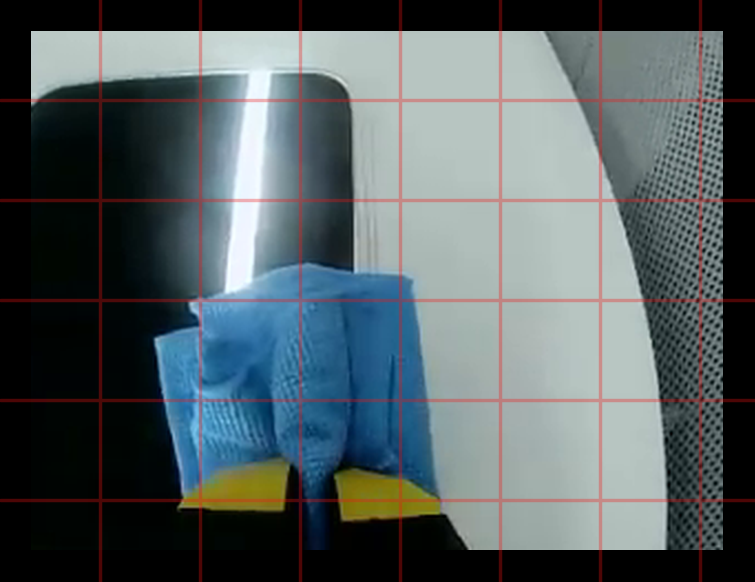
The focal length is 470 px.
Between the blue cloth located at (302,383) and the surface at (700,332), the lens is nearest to the blue cloth located at (302,383).
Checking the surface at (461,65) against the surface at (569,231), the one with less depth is the surface at (569,231).
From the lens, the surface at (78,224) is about 6 in away.
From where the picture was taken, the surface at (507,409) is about 6 in away.
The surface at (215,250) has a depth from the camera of 6 in.
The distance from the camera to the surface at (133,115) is 7 in.
